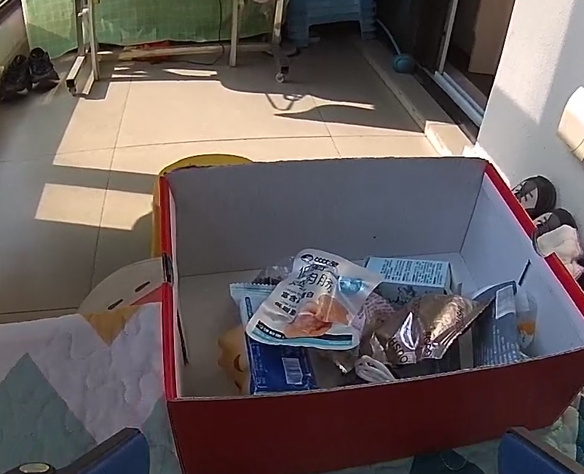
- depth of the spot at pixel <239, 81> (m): 1.79
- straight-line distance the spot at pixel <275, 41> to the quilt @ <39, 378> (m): 1.72
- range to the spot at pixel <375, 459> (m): 0.34
